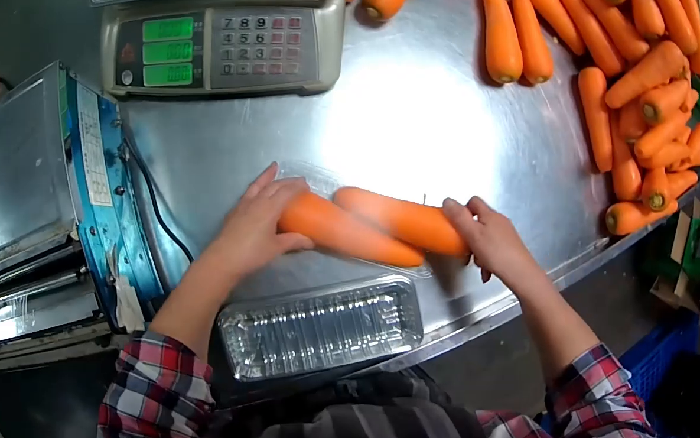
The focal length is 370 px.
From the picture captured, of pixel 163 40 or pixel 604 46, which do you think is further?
pixel 604 46

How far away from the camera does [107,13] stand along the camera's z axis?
35.1 centimetres

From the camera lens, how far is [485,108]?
0.506 metres

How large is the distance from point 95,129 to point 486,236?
45.5cm

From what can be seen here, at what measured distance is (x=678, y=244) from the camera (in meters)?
1.052

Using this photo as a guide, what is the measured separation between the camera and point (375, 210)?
0.430 metres

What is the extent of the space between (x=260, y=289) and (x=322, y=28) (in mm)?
338

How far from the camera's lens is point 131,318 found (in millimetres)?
312

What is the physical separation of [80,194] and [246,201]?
0.183m

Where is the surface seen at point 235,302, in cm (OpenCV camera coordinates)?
(-14.5, 10.7, 43.9)

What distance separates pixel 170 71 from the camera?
0.402m

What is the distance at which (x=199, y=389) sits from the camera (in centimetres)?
28.7

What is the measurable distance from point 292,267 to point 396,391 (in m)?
0.202

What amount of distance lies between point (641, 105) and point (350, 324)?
548mm

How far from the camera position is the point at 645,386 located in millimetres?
1263

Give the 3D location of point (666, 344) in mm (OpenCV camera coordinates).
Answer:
(1572, 691, 1239)

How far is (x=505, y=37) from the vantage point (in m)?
0.465

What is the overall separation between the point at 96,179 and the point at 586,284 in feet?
5.569

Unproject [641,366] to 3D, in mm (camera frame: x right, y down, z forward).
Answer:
(1419, 787, 1274)
